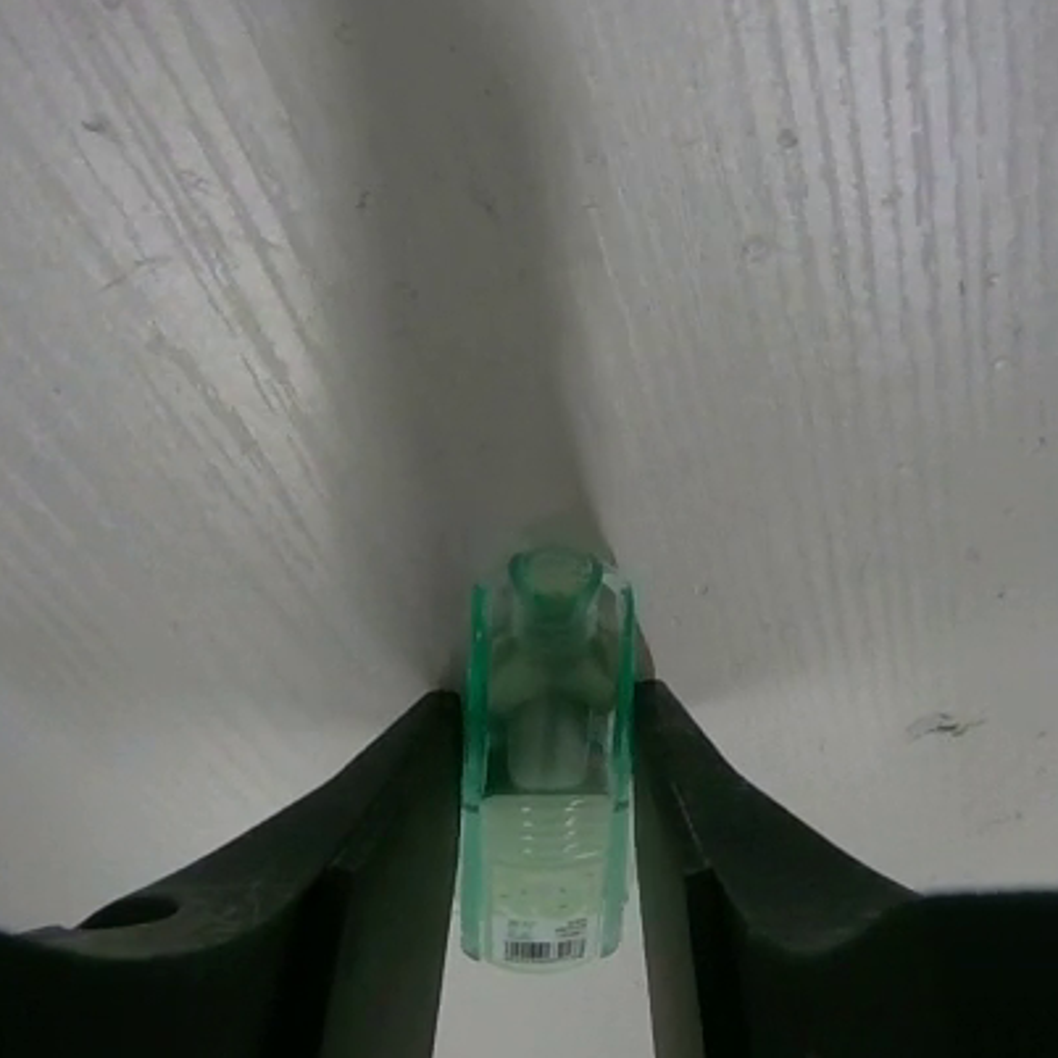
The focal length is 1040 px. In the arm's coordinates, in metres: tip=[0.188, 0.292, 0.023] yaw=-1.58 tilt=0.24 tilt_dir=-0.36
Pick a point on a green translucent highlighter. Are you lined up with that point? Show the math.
Green translucent highlighter: at (551, 680)
Where the gripper would land: (545, 705)
Gap right in the image ≈ 0.001 m
Gap up in the image ≈ 0.014 m
Image right, in the arm's axes = (cos(yaw), sin(yaw)) = (cos(-1.58), sin(-1.58)) = (-0.009, -1.000)
Image up, in the arm's axes = (-sin(yaw), cos(yaw)) = (1.000, -0.009)
Move = gap right × image right + gap up × image up = 0.001 × (-0.009, -1.000) + 0.014 × (1.000, -0.009) = (0.014, -0.001) m
New position = tip + move = (0.188, 0.292) + (0.014, -0.001) = (0.202, 0.291) m
Length of the move = √(0.014² + (-0.001)²) = 0.014 m
Lined up (within 0.02 m)? 0.014 < 0.02, so yes
